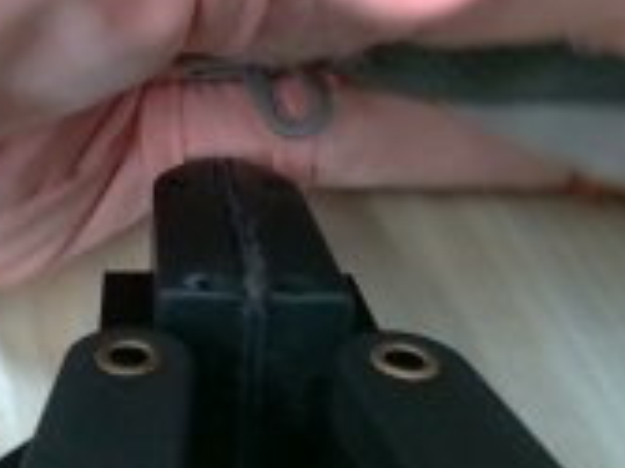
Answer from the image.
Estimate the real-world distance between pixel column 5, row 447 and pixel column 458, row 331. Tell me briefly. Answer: Roughly 2.7 in in a straight line.
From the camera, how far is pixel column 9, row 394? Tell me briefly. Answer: Roughly 4.8 in.
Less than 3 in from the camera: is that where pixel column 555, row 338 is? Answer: Nope.
